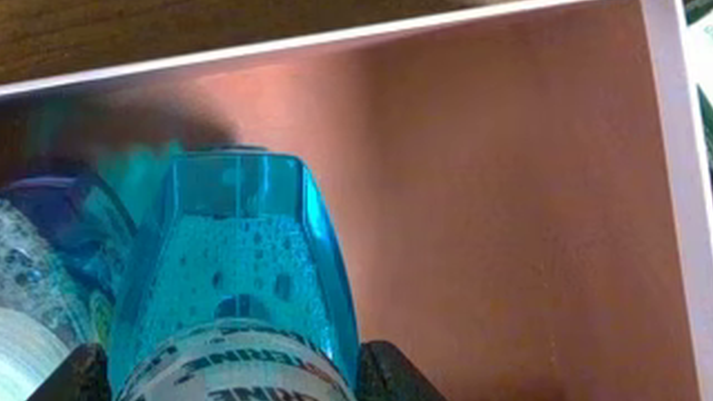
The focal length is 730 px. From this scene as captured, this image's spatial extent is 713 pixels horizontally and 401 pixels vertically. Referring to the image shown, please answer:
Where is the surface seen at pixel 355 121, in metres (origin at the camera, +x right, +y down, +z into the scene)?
(-0.001, -0.027, 0.246)

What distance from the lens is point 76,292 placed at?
14.4 cm

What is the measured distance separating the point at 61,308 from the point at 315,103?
0.413 ft

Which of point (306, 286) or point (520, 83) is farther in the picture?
point (520, 83)

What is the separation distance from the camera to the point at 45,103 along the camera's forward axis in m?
0.23

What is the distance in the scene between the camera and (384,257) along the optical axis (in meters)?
0.25

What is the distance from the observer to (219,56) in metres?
0.15

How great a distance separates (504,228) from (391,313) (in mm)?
48

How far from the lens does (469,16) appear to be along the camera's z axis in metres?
0.15

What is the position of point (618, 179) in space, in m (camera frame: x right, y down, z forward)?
(0.067, -0.006, 0.201)

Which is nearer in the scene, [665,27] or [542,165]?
[665,27]

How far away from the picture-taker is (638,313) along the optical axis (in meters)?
0.21

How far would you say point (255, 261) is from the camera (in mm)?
103

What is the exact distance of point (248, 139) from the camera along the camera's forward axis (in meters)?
0.24

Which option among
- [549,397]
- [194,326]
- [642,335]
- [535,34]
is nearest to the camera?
[194,326]

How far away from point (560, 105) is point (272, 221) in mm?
148

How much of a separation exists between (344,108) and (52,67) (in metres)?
0.10

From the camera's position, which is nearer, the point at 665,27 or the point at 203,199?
the point at 203,199

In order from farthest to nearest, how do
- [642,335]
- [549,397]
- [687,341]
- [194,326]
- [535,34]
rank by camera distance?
[549,397] → [535,34] → [642,335] → [687,341] → [194,326]

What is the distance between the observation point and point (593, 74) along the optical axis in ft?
0.66

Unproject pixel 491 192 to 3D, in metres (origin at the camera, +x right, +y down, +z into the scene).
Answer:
(0.044, -0.003, 0.256)

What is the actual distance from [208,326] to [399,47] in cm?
17.1

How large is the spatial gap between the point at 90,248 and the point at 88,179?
0.05 metres
